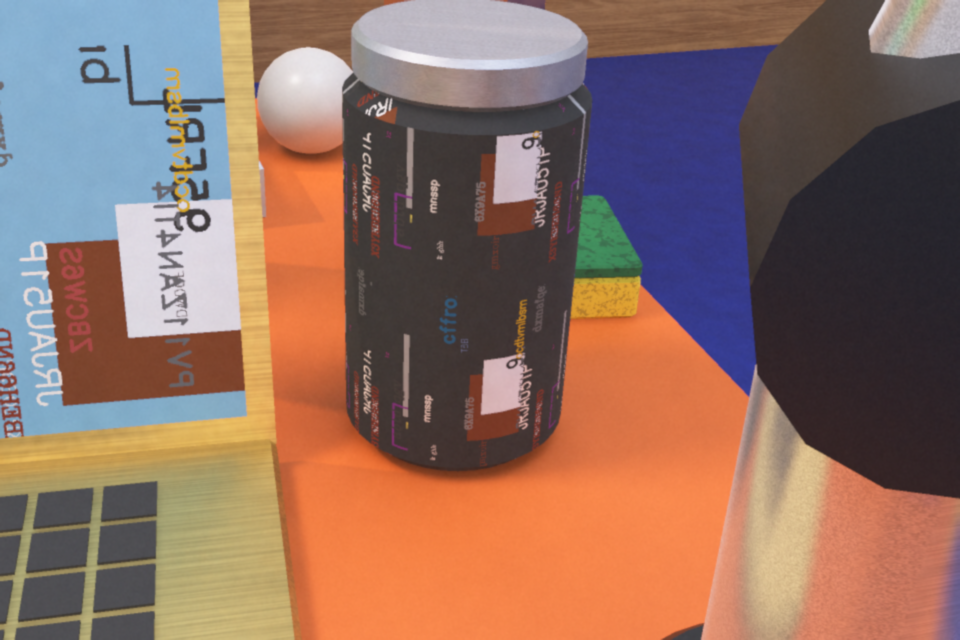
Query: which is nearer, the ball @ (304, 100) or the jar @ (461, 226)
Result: The jar.
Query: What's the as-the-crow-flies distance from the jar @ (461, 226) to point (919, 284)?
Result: 191 millimetres.
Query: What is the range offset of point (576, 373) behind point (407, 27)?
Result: 104 millimetres.
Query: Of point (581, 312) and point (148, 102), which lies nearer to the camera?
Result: Point (148, 102).
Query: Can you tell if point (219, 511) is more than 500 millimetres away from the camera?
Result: No.
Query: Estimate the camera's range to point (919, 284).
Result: 156 millimetres.
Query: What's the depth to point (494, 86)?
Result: 316 millimetres.
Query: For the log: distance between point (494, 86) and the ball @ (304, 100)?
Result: 295 millimetres.
